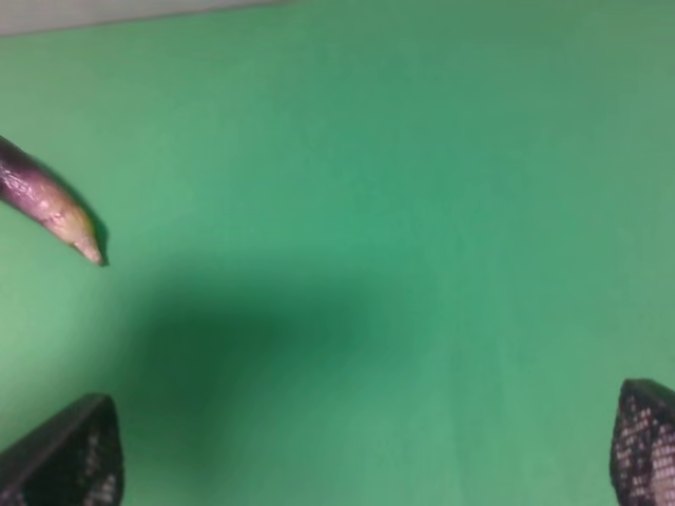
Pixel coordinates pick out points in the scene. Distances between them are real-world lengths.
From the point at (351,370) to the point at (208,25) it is 378 millimeters.
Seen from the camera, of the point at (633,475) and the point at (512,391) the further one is the point at (512,391).
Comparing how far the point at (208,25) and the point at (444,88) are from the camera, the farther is the point at (208,25).
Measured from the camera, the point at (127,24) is 624 millimeters away.
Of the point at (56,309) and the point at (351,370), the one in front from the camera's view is the point at (351,370).
